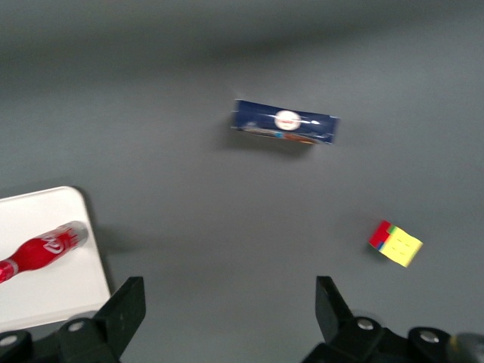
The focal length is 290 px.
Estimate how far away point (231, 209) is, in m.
0.576
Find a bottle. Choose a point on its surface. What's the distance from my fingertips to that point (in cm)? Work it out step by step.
Where the fingertips would meet: pixel (227, 281), depth ≈ 15.5 cm
Bottle: pixel (49, 246), depth ≈ 47.5 cm
Ahead = object depth - fingertip depth = 47.5 - 15.5 = 32.0 cm
Right of the fingertips ≈ -31.3 cm
Down from the fingertips ≈ 5.3 cm
Total distance = √(ahead² + right² + down²) = √(32.0² + (-31.3)² + 5.3²) = 45.1 cm
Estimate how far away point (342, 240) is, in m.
0.587
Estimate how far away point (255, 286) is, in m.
0.597
